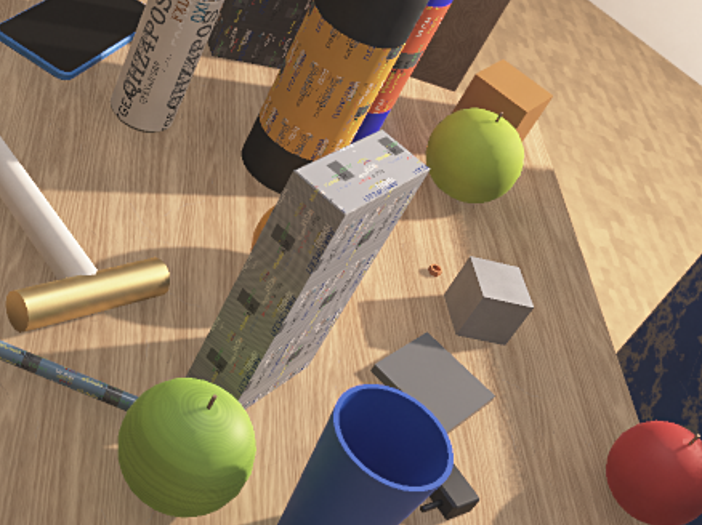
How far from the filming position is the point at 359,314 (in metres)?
0.878

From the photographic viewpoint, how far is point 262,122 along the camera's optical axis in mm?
928

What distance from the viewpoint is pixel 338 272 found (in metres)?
0.705

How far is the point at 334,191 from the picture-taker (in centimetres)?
64.5

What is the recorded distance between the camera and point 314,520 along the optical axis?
653mm

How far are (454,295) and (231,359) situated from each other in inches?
10.10

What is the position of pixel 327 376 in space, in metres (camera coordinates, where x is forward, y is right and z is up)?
(0.815, -0.016, -0.079)

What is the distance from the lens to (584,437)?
887mm

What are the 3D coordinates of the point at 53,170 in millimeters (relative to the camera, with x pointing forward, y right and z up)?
(845, -216, 67)

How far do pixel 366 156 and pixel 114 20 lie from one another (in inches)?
16.33

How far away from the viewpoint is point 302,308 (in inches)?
27.38

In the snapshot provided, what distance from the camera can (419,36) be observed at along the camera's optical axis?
3.171 ft

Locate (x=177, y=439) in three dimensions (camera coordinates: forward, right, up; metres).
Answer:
(0.630, -0.093, -0.095)

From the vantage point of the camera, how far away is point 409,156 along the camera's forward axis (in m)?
0.704
